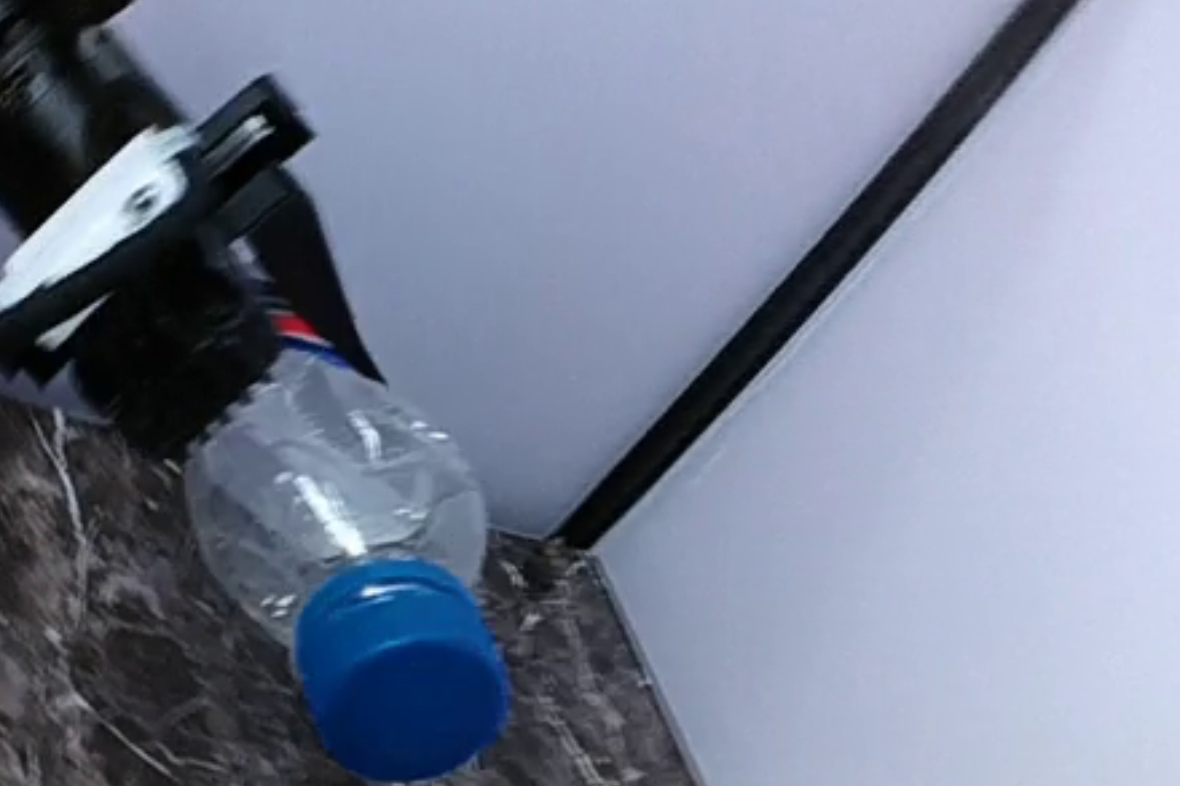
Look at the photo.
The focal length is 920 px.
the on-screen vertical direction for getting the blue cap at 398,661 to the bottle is up
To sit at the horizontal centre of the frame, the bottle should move right.
